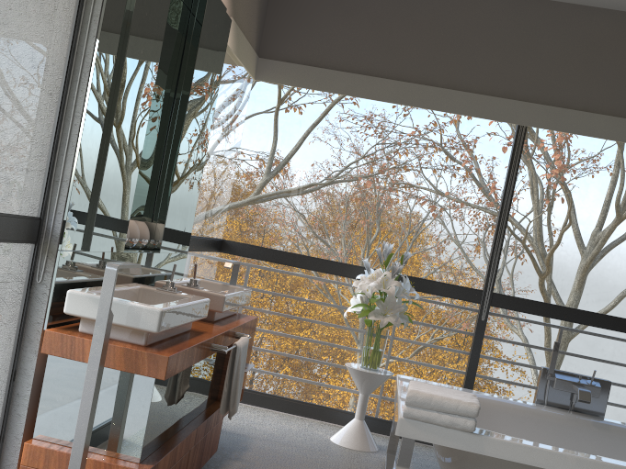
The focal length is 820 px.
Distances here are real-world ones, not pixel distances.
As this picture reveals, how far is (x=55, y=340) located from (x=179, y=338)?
0.56 meters

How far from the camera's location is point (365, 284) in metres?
4.88

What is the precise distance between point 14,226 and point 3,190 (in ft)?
9.46

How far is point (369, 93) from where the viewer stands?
5.47 metres

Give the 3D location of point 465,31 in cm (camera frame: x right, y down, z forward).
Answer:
(99, -132, 543)

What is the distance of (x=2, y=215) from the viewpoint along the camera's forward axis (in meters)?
2.52

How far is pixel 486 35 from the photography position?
5419 millimetres

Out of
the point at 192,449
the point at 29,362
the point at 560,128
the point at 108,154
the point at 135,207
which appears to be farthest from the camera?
the point at 560,128

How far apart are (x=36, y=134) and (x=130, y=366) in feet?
10.4

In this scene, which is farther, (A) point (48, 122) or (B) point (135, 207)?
(A) point (48, 122)

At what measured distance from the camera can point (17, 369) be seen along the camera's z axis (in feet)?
9.22

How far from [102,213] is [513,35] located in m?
3.34

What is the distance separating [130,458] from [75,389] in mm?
307

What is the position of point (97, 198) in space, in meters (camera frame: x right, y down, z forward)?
(-0.81, -0.13, 3.04)

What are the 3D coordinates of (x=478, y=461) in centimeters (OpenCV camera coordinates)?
(77, 105, 377)

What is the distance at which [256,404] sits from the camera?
552 centimetres

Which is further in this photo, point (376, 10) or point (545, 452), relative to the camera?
point (376, 10)

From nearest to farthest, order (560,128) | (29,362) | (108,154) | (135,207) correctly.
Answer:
(29,362) < (108,154) < (135,207) < (560,128)

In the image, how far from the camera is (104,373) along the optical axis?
2.80 meters

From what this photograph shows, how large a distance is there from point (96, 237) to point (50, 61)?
293 cm

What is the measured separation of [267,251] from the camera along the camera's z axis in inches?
218

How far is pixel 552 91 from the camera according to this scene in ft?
17.6

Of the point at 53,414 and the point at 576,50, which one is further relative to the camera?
the point at 576,50
